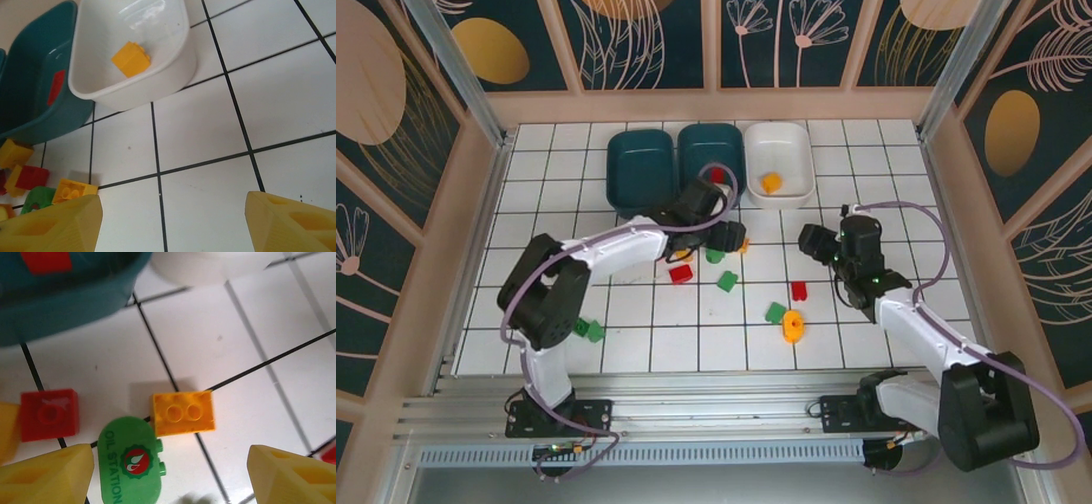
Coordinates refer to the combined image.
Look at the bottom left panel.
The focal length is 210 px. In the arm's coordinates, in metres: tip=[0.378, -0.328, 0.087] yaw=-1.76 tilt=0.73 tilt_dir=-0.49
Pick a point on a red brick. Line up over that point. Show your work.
Red brick: pixel (50, 414)
Going straight down, the gripper lands at: (151, 445)
Offset right in the picture ≈ -0.067 m
Offset up in the picture ≈ 0.021 m
Picture right, in the arm's axes = (cos(yaw), sin(yaw)) = (cos(-1.76), sin(-1.76)) = (-0.188, -0.982)
Picture up, in the arm's axes = (-sin(yaw), cos(yaw)) = (0.982, -0.188)
Move = offset right × picture right + offset up × picture up = -0.067 × (-0.188, -0.982) + 0.021 × (0.982, -0.188) = (0.033, 0.062) m
Goal = tip + move = (0.378, -0.328) + (0.033, 0.062) = (0.411, -0.266) m
Distance to move = √(0.033² + 0.062²) = 0.070 m
Lined up already (within 0.02 m)? 0.070 ≥ 0.02, so no
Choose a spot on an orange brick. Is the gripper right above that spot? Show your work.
Orange brick: pixel (184, 413)
Going straight down, the gripper lands at: (151, 445)
Offset right in the picture ≈ 0.027 m
Offset up in the picture ≈ 0.024 m
Picture right, in the arm's axes = (cos(yaw), sin(yaw)) = (cos(-1.76), sin(-1.76)) = (-0.188, -0.982)
Picture up, in the arm's axes = (-sin(yaw), cos(yaw)) = (0.982, -0.188)
Move = offset right × picture right + offset up × picture up = 0.027 × (-0.188, -0.982) + 0.024 × (0.982, -0.188) = (0.018, -0.031) m
Goal = tip + move = (0.378, -0.328) + (0.018, -0.031) = (0.396, -0.359) m
Distance to move = √(0.018² + (-0.031)²) = 0.036 m
Lined up (within 0.02 m)? 0.036 ≥ 0.02, so no
